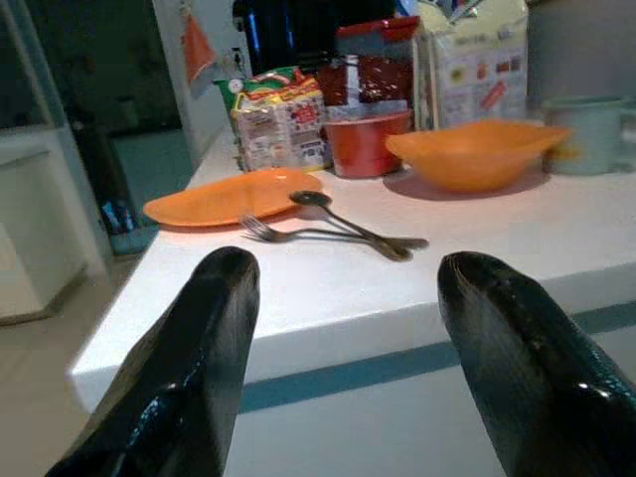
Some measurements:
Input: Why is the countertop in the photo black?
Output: It is not black; it is white.
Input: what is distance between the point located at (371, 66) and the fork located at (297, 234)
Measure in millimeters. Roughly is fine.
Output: about 340 millimeters
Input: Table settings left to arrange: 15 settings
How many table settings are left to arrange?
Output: 15 settings
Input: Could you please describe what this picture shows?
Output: Two dark gripper fingers face a white counter holding orange tableware, a fork and a spoon, a red cup, a mug and several packaged goods.
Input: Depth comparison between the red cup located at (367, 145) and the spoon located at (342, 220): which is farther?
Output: the red cup
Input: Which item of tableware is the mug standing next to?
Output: The mug is standing next to the orange bowl.
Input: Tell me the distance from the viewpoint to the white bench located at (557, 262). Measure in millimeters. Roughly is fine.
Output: about 279 millimeters
